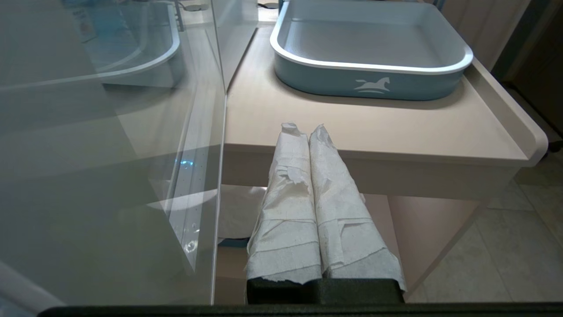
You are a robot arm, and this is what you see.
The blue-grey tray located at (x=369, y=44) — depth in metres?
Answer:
0.628
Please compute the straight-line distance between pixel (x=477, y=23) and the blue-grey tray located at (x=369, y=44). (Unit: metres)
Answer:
0.563
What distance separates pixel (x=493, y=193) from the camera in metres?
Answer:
0.455
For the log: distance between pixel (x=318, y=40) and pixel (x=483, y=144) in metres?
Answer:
0.394
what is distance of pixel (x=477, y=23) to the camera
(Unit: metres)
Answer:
0.921
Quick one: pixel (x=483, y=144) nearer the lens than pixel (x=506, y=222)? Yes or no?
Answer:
yes
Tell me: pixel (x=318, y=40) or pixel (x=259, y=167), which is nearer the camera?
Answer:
pixel (x=259, y=167)
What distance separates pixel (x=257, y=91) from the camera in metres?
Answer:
0.495
